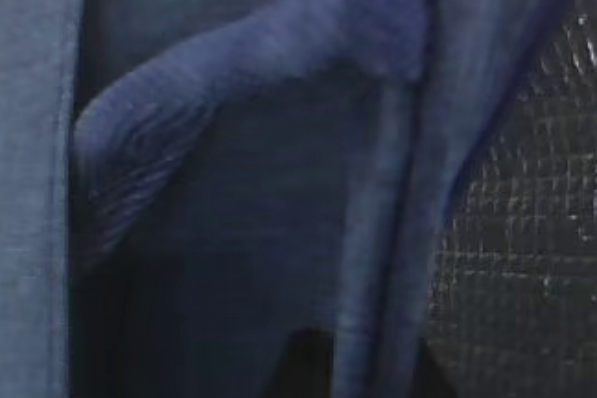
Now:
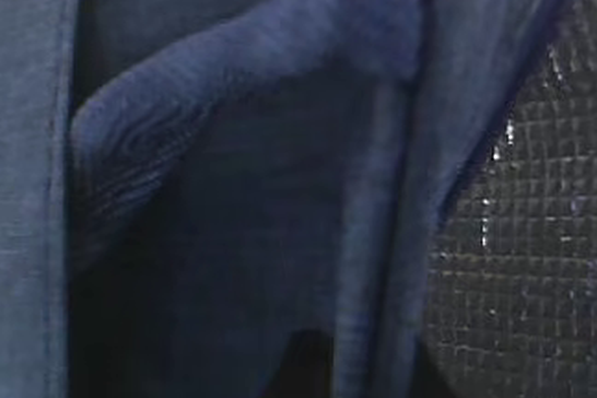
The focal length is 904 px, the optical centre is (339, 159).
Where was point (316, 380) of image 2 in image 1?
on the gripper
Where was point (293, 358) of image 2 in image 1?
on the gripper
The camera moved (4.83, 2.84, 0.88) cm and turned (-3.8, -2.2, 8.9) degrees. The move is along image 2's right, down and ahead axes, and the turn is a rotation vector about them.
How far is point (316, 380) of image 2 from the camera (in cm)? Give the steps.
Same point in image 1: it moves with the camera, so can't triangulate
Depth by eye ≈ 10.3 cm
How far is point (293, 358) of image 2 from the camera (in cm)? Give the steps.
Same point in image 1: it moves with the camera, so can't triangulate
Depth by eye ≈ 10.9 cm
